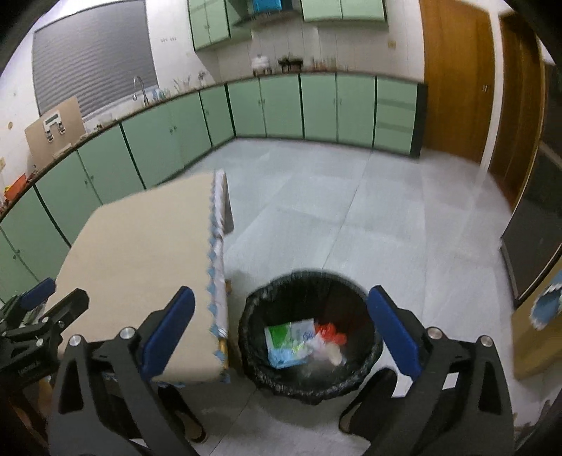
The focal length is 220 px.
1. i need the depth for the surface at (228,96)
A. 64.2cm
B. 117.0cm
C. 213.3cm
C
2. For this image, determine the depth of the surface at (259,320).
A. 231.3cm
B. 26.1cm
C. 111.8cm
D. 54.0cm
D
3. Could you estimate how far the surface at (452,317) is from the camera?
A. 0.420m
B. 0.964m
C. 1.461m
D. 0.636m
D
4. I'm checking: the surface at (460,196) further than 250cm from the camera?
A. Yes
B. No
B
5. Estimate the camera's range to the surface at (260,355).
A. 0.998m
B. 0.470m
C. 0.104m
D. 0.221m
B
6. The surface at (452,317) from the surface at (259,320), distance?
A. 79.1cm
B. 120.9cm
A
